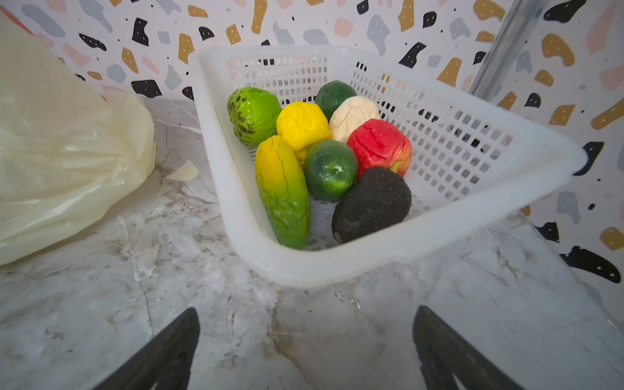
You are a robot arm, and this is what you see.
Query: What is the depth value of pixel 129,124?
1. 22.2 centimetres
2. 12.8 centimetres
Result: 1
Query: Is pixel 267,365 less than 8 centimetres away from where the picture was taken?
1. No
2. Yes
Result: 1
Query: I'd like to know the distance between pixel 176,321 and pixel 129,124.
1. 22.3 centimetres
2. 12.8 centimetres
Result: 1
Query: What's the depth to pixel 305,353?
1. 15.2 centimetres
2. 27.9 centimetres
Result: 1
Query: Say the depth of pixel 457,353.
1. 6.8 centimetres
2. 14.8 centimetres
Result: 1
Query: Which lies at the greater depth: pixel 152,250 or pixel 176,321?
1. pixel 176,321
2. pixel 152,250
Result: 2
